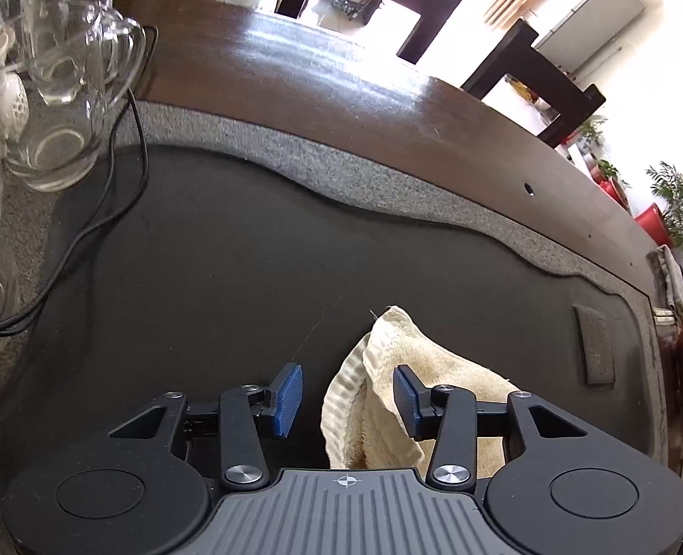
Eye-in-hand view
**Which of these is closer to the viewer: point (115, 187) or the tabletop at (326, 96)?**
Point (115, 187) sits closer.

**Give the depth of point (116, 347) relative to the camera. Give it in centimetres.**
Around 15.3 cm.

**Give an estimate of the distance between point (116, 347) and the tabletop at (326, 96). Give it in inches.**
Roughly 10.4 in.

